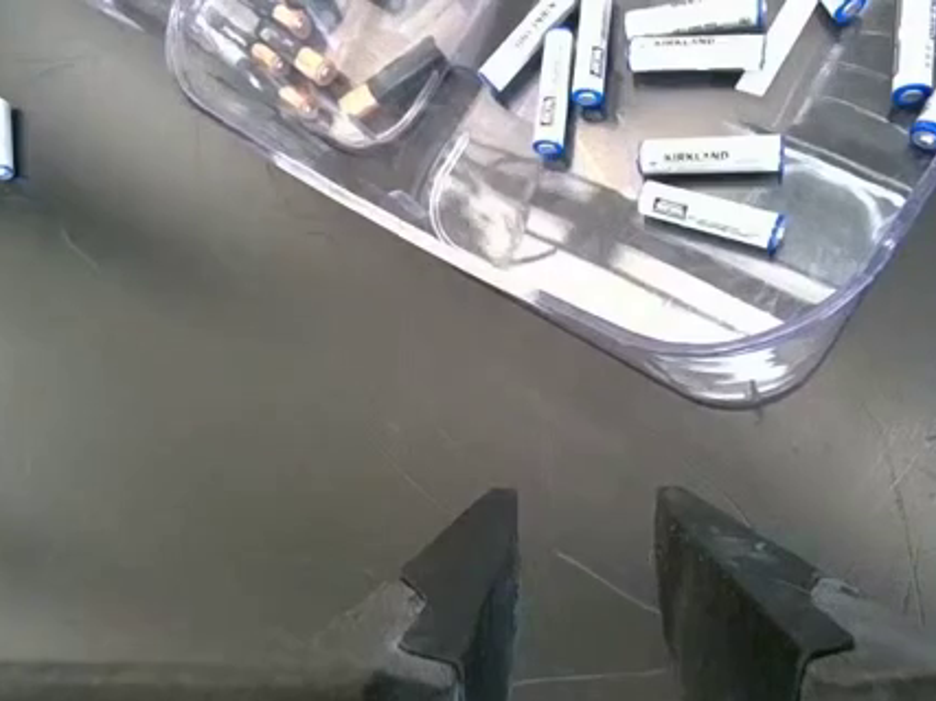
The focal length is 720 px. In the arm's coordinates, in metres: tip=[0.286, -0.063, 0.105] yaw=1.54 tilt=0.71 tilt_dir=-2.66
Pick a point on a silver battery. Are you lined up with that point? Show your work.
Silver battery: pixel (663, 53)
Going straight down, the gripper lands at: (697, 549)
Gap right in the image ≈ 0.000 m
Gap up in the image ≈ 0.157 m
Image right, in the arm's axes = (cos(yaw), sin(yaw)) = (cos(1.54), sin(1.54)) = (0.031, 1.000)
Image up, in the arm's axes = (-sin(yaw), cos(yaw)) = (-1.000, 0.031)
Move = gap right × image right + gap up × image up = 0.000 × (0.031, 1.000) + 0.157 × (-1.000, 0.031) = (-0.157, 0.005) m
Goal = tip + move = (0.286, -0.063) + (-0.157, 0.005) = (0.129, -0.058) m
Length of the move = √((-0.157)² + 0.005²) = 0.157 m
Lined up (within 0.02 m)? 0.157 ≥ 0.02, so no
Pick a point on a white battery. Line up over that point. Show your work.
White battery: pixel (731, 220)
Going straight down, the gripper lands at: (697, 549)
Gap right in the image ≈ 0.017 m
Gap up in the image ≈ 0.095 m
Image right, in the arm's axes = (cos(yaw), sin(yaw)) = (cos(1.54), sin(1.54)) = (0.031, 1.000)
Image up, in the arm's axes = (-sin(yaw), cos(yaw)) = (-1.000, 0.031)
Move = gap right × image right + gap up × image up = 0.017 × (0.031, 1.000) + 0.095 × (-1.000, 0.031) = (-0.094, 0.020) m
Goal = tip + move = (0.286, -0.063) + (-0.094, 0.020) = (0.192, -0.043) m
Length of the move = √((-0.094)² + 0.020²) = 0.096 m
Lined up before moving (within 0.02 m)? 0.096 ≥ 0.02, so no
